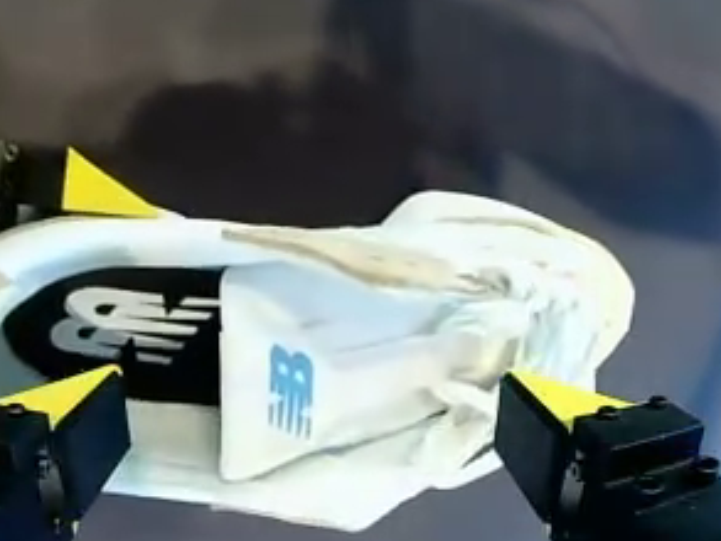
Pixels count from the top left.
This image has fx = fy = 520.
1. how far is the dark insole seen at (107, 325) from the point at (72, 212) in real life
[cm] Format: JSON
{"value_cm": 4.1}
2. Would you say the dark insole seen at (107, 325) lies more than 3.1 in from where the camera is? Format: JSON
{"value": true}
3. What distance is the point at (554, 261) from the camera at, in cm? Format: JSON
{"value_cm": 19.9}
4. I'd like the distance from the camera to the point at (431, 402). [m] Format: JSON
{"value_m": 0.163}
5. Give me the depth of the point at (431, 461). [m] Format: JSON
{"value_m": 0.152}
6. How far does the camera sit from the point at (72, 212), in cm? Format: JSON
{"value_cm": 14.7}
